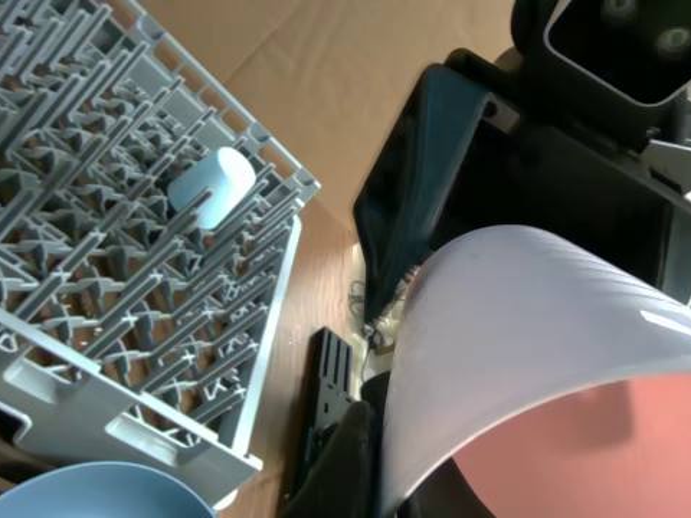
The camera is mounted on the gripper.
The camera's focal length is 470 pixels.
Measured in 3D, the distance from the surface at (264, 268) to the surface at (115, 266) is one hundred eighty-four millimetres.
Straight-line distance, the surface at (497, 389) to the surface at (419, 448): thirteen millimetres.
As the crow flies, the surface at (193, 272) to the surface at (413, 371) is five hundred six millimetres.
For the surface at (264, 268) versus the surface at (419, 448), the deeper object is the surface at (264, 268).
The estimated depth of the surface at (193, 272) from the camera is five hundred fifty-one millimetres.
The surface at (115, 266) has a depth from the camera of four hundred seventy-nine millimetres.
